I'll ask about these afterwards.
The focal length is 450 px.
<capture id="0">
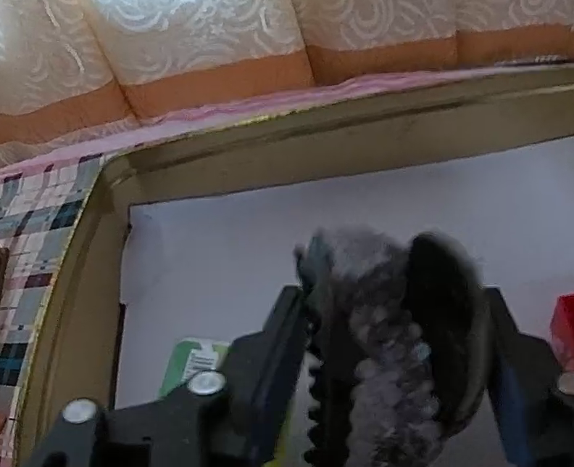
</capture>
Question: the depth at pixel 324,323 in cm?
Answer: About 10.4 cm from the camera.

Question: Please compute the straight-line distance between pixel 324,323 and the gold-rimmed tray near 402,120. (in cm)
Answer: It's about 12.7 cm.

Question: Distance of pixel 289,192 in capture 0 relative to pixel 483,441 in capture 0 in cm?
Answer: roughly 14.0 cm

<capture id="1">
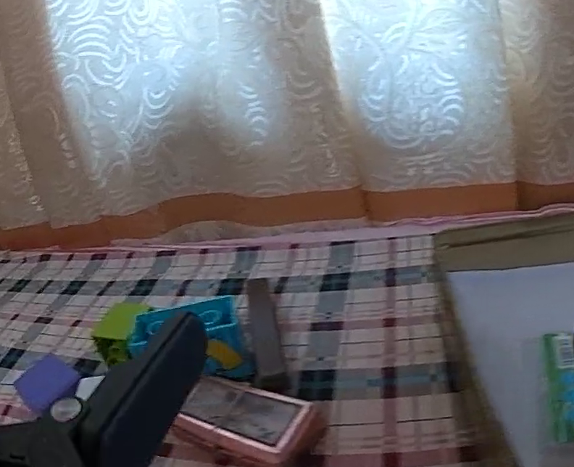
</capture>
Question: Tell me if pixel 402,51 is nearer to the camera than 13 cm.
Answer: no

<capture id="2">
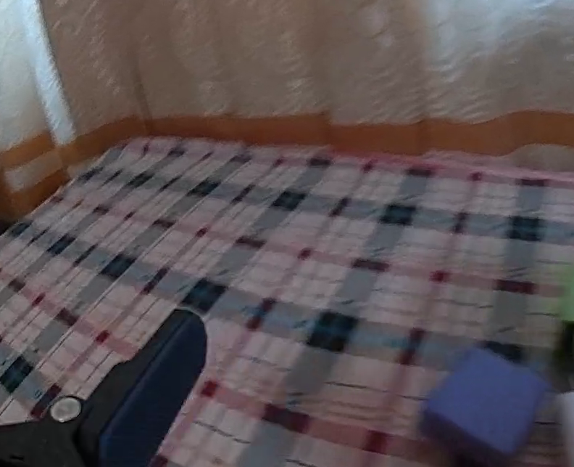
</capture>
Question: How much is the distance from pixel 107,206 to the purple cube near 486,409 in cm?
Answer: approx 34.3 cm

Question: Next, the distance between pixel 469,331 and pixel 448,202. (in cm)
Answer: Estimated: 11.7 cm.

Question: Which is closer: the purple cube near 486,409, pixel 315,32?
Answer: The purple cube near 486,409, it seems.

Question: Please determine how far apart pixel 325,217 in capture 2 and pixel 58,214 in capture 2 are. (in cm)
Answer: That's roughly 26.2 cm.

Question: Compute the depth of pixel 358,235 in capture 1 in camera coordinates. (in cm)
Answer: Somewhere near 38.2 cm.

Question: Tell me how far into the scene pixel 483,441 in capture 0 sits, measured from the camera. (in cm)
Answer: 11.8 cm, roughly.

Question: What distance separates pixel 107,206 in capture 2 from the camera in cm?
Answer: Somewhere near 37.8 cm.

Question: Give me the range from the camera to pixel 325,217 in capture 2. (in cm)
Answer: Approximately 30.3 cm.

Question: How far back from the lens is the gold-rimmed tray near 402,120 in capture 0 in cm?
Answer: The camera is 19.7 cm from the gold-rimmed tray near 402,120 in capture 0.

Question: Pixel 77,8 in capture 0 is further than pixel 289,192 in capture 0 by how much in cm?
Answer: It's 4.2 cm deeper.

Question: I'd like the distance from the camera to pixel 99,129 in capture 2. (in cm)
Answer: 50.7 cm, roughly.

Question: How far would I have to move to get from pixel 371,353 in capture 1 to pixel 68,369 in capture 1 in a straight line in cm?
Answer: About 19.5 cm, straight-line.

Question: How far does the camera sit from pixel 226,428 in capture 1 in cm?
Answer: Roughly 20.1 cm from the viewpoint.

